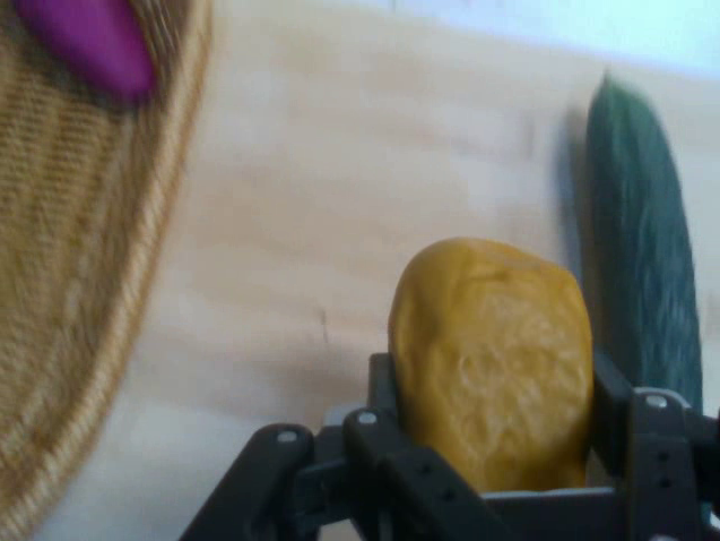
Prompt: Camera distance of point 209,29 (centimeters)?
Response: About 27.0 cm.

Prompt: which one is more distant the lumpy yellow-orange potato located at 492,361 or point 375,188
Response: Point 375,188.

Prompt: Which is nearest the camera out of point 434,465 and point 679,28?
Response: Point 434,465.

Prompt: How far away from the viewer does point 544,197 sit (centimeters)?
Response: About 33.1 cm.

